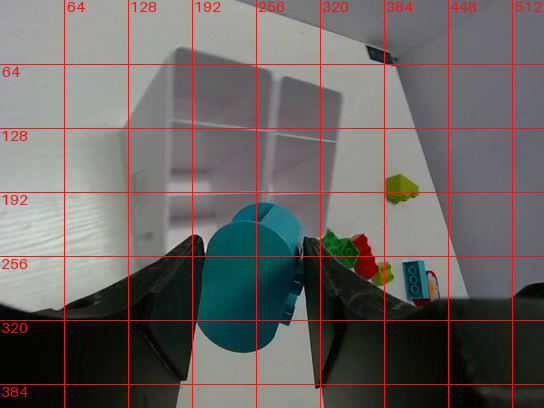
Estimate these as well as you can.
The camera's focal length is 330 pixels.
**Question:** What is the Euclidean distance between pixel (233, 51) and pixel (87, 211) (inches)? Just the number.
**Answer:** 11.4

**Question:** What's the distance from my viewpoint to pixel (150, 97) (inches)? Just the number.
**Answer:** 10.4

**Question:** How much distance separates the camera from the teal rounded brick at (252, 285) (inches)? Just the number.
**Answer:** 5.6

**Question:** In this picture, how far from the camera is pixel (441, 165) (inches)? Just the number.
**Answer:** 31.0

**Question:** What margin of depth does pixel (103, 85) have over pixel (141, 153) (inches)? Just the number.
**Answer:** 1.8

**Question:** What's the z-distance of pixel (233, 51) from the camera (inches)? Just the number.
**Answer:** 17.8

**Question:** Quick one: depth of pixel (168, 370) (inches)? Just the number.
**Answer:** 3.7

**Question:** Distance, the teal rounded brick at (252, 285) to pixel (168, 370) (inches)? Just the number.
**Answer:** 2.2

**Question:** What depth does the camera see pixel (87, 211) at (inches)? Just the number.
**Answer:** 11.6

